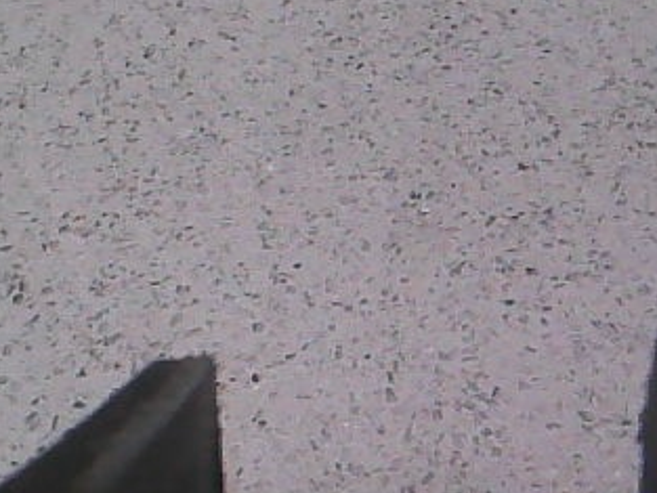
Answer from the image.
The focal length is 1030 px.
> what depth is the spot at pixel (45, 422) at
Report lengths in cm. A rough figure will do. Tell me briefly.
Maybe 25 centimetres.
> If I drew a straight line from the spot at pixel (611, 464) to the spot at pixel (294, 395), how long would it be, in cm? A rough figure will do. Answer in a sentence.
It's about 8 centimetres.
> Which is nearer to us in this shot, the spot at pixel (294, 395) or the spot at pixel (412, 93)? Answer in a sentence.
The spot at pixel (294, 395) sits closer.
> Please compute the straight-line distance between the spot at pixel (45, 422) and the spot at pixel (87, 347). Report lengths in cm. A rough figure will do. Answer in a sentence.
It comes to 2 centimetres.
> Does the camera see the spot at pixel (208, 114) from a shorter distance than the spot at pixel (611, 464)? Write 1 for yes and 0 for no.
0
> checking depth order, the spot at pixel (332, 7) or the spot at pixel (87, 347) nearer the camera? Tell me briefly.
The spot at pixel (87, 347), by the look of it.
> Tell me how far it is between the spot at pixel (412, 93) and the spot at pixel (332, 7). Report lengths in cm. A rough figure will do. Tell me briefly.
About 4 centimetres, straight-line.
